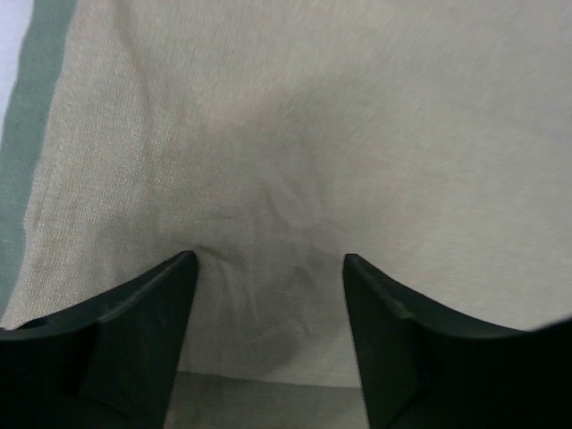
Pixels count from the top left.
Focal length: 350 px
3D distance between the spot at (142, 26) and the spot at (463, 191): 6.8in
3D distance between the spot at (266, 305) and the spot at (176, 148): 3.1in
straight-line distance the spot at (481, 35) to the spot at (159, 49): 6.4in
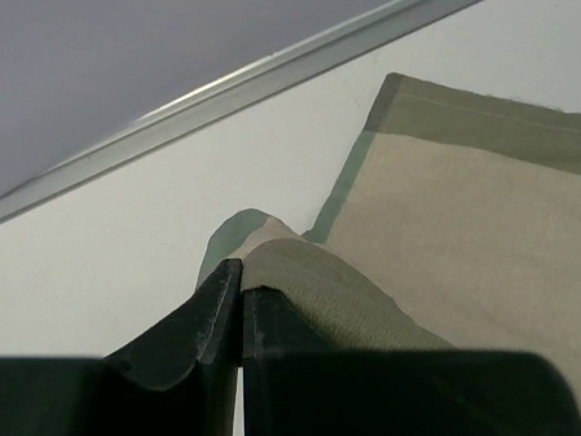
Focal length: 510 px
3D distance between the spot at (74, 87) and the spot at (532, 315): 15.1in
3D distance between the spot at (304, 123) and the spot at (272, 25): 3.8in
straight-line distance the spot at (417, 29) to the spot at (337, 237): 8.2in
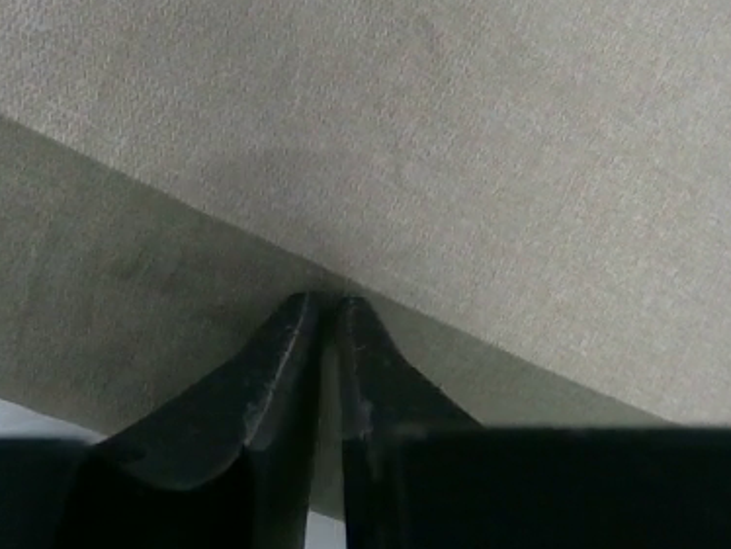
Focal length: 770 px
3D distance between the spot at (307, 6) and the spot at (673, 139): 3.4in
3D distance between the spot at (618, 344) and the spot at (233, 397): 4.1in
straight-line distance the spot at (0, 372) to the spot at (694, 225): 5.7in
